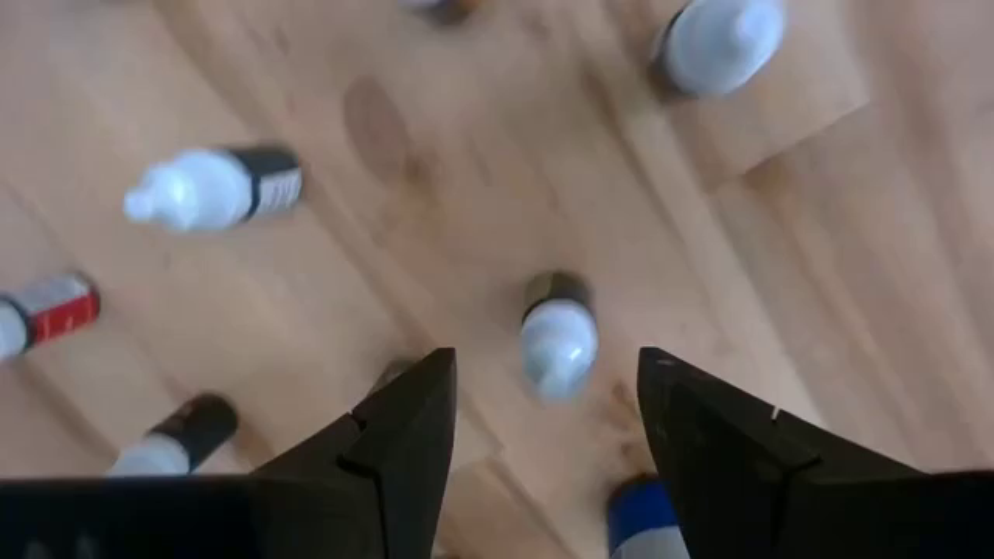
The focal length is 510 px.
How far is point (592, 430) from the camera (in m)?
0.16
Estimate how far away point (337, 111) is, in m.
0.14
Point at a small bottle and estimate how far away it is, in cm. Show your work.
Pixel: (219, 187)
Edges: (211, 150), (215, 231)
Span in pixels = √((215 - 211)² + (231 - 150)²) = 81 px
Physical span ≈ 1.9 cm
Depth = focal length × physical span / span in pixels = 510 × 1.9 / 81 = 12.0 cm
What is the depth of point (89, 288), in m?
0.16
